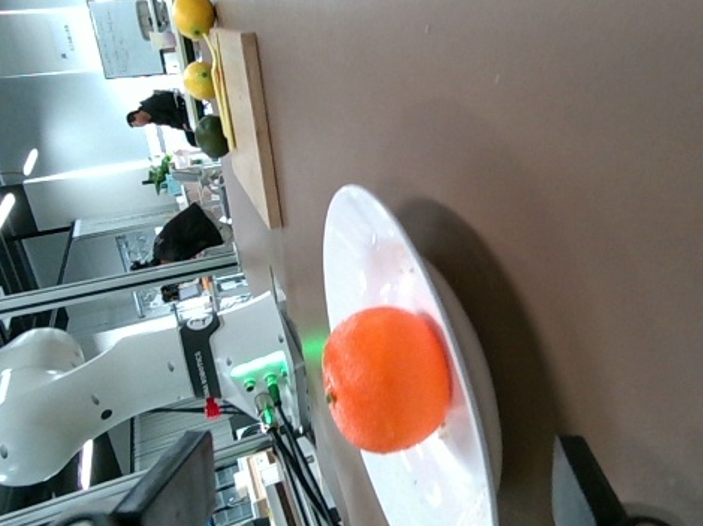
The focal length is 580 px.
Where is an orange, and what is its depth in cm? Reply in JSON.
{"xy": [385, 356], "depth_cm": 28.1}
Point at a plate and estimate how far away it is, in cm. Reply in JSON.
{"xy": [434, 489], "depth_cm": 32.5}
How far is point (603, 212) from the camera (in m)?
0.176
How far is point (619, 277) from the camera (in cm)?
17.5
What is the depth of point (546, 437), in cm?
23.2
